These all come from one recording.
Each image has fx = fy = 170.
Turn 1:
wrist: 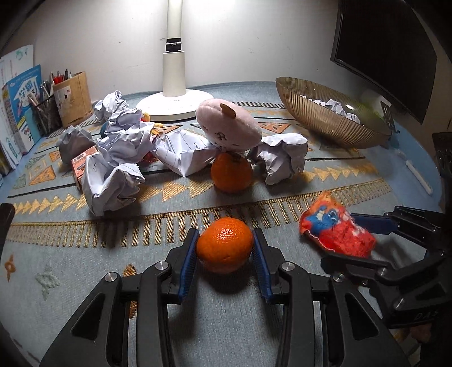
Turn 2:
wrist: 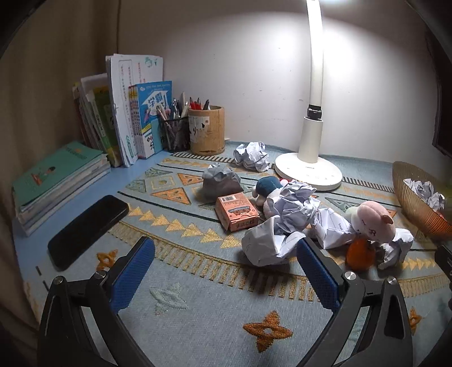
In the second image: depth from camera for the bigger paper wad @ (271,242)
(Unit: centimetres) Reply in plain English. I'd say 14.0 cm.
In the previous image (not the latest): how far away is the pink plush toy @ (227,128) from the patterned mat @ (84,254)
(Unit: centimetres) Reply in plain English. Best guess: 16.1 cm.
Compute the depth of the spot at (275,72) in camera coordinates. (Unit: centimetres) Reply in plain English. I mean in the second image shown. The depth is 35.1 cm.
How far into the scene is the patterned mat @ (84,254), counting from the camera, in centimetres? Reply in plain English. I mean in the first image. Somewhere near 10.9 cm.
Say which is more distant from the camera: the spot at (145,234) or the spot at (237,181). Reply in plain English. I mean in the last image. The farther one is the spot at (237,181).
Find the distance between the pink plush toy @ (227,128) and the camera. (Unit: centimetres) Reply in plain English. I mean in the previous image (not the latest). Roughly 11.6 cm.
